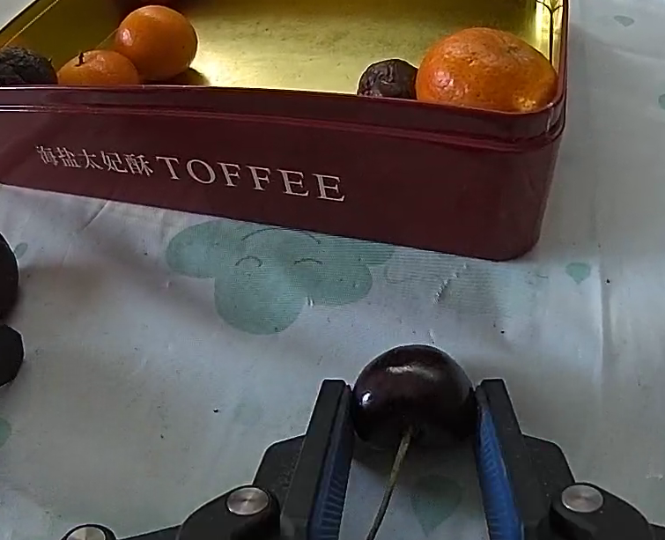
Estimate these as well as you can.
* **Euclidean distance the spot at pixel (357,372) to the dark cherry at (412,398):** 3.0 centimeters
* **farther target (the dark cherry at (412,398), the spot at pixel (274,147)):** the spot at pixel (274,147)
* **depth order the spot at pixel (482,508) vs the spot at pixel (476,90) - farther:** the spot at pixel (476,90)
